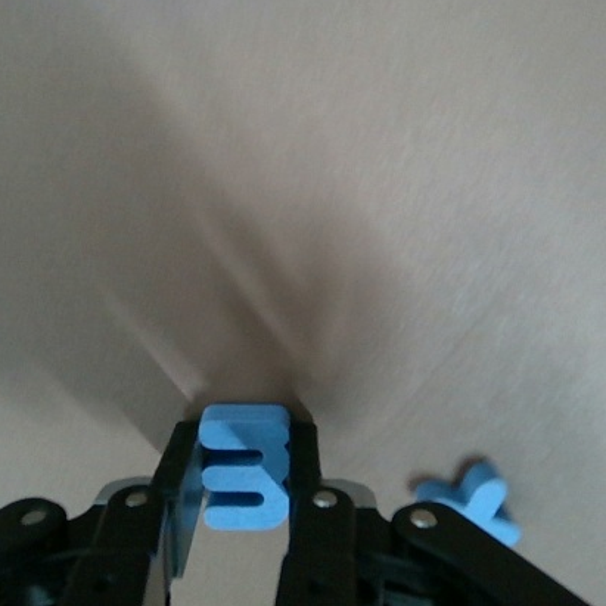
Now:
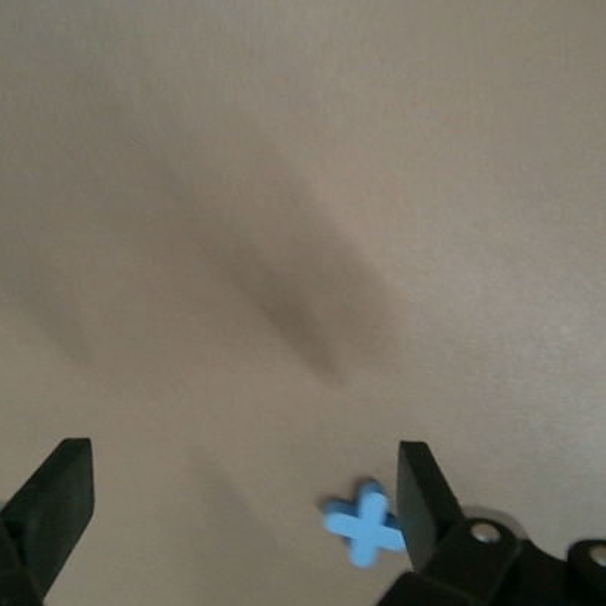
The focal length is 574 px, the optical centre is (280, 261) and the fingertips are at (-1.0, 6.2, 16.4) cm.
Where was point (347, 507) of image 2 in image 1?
[447, 491]
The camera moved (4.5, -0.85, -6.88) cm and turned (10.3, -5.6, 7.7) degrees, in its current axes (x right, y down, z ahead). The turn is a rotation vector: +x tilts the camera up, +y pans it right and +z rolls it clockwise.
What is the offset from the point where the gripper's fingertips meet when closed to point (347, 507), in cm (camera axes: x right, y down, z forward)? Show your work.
Same point in image 1: (447, 491)
Lens distortion: small
Without the rotation = (447, 491) rotated by (-10.3, 5.6, -7.7) degrees = (570, 601)
Shift in x = 570 - 347 = 223 px
Pixels from centre = 570 - 280 = 290 px
Depth = (focal length · move right - pixels from centre · move ahead) / shift = (574 · 4.5 - 290 · (-6.88)) / 223 = (2583 - (-1995.2)) / 223 = 4578.2 / 223 = 20.5 cm
Right of the camera = (x - centre x) · depth / focal length = (347 - 280) · 20.5 / 574 = 2.4 cm
Down from the camera = (y - centre y) · depth / focal length = (507 - 261) · 20.5 / 574 = 8.8 cm
From the fingertips = (right, down, depth) - fingertips = (2.4, 8.8, 20.5) - (-1.0, 6.2, 16.4) = (3.4, 2.6, 4.1) cm
If I closed now, would that point be between the fingertips? no
